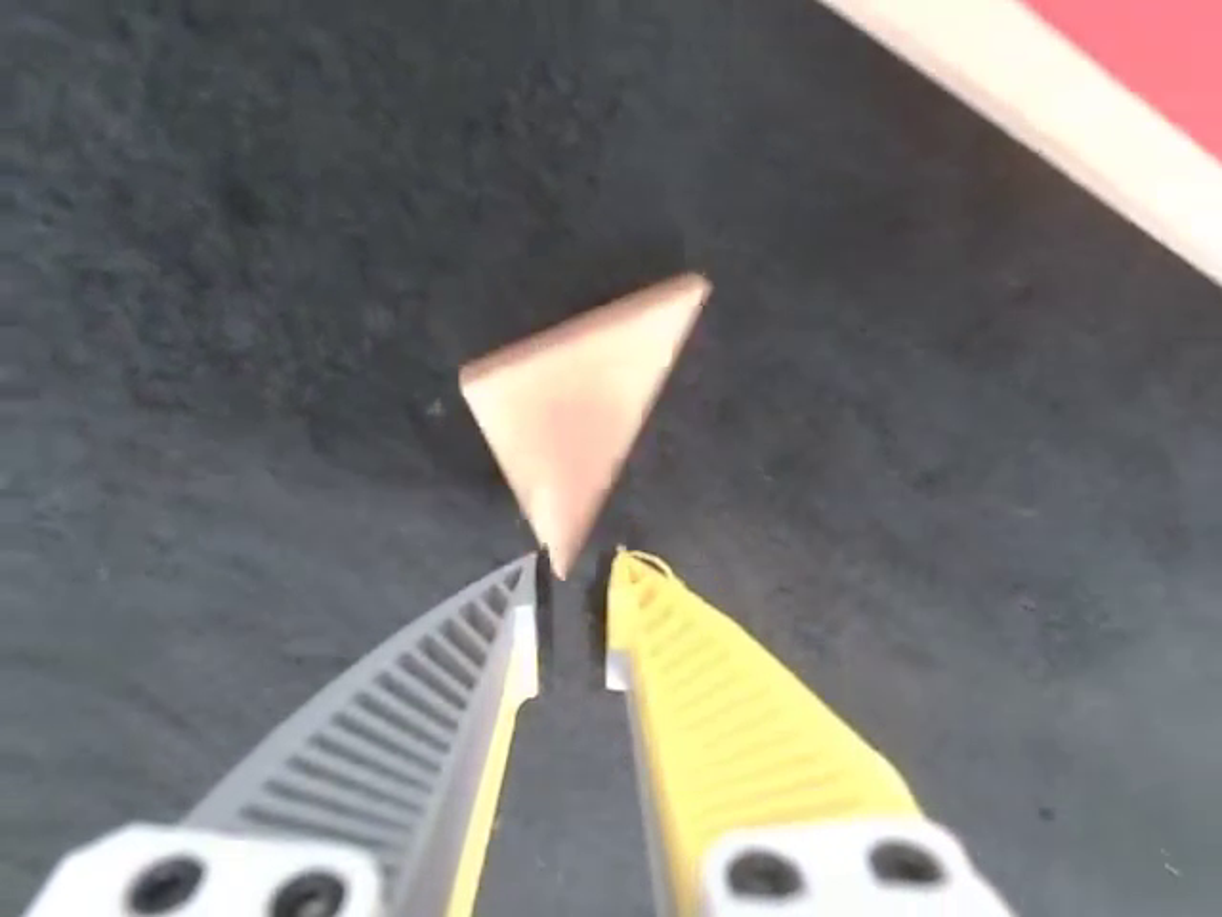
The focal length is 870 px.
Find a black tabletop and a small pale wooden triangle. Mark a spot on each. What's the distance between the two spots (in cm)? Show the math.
Black tabletop: at (230, 287), depth: about 10.7 cm
Small pale wooden triangle: at (585, 392), depth: about 12.1 cm
Difference in the image plane: about 4.5 cm
Depth difference = 12.1 - 10.7 = 1.4 cm
Straight-line distance = sqrt(difference in the image plane^2 + depth difference^2) = sqrt(4.5^2 + 1.4^2) = 4.7 cm
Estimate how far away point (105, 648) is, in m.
0.13
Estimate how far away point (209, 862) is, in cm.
7.1
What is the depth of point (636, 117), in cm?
10.6
